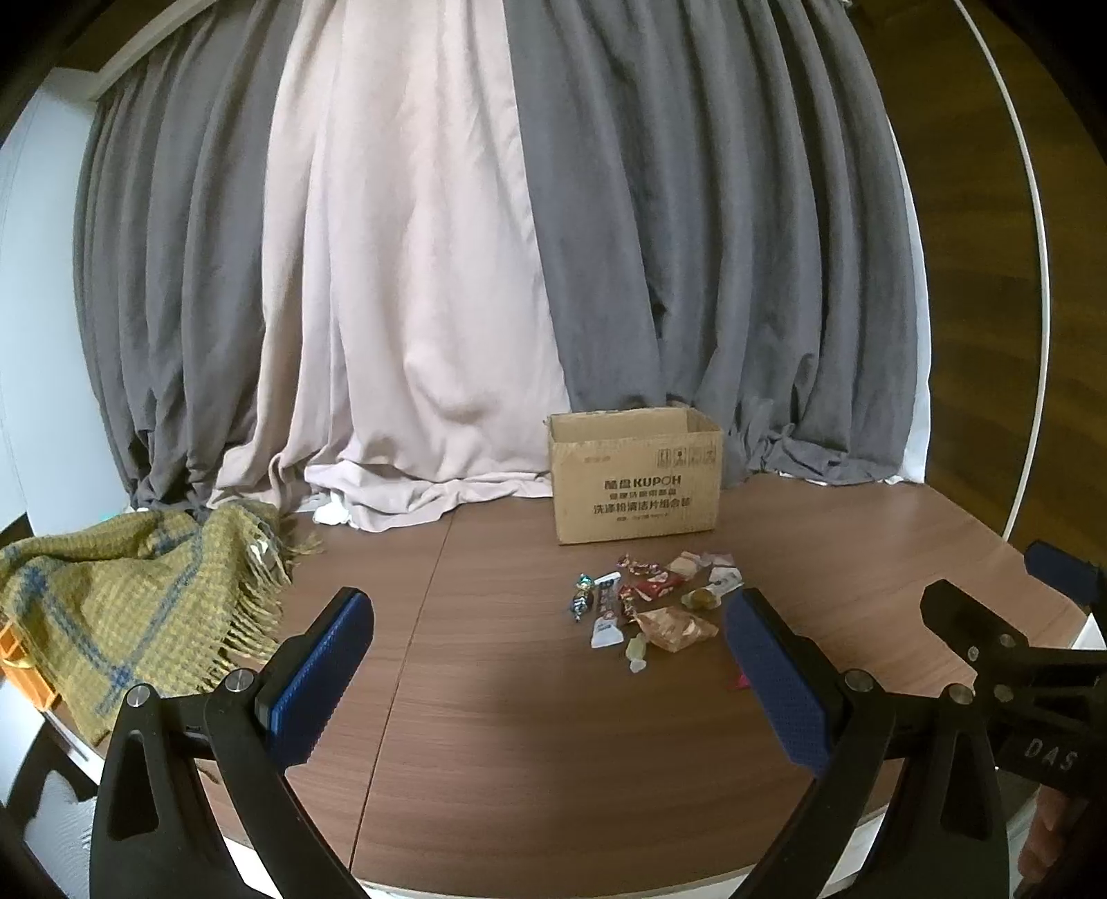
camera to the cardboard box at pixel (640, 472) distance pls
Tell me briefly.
Along the camera's viewing axis, the cardboard box at pixel (640, 472) is 0.535 meters out.
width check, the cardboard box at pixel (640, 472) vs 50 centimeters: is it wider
nope
